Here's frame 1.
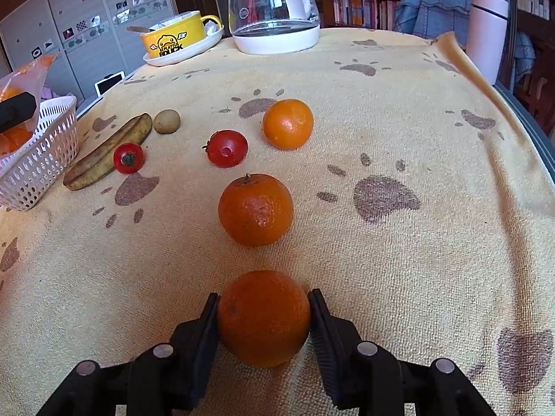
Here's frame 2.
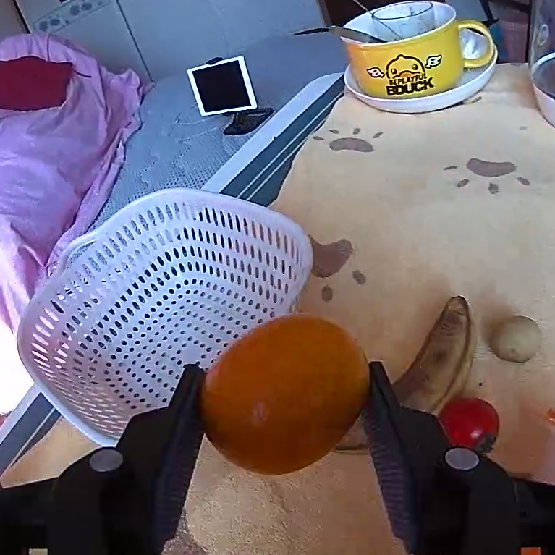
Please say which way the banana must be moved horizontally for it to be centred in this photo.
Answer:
left
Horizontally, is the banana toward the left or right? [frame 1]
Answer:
left
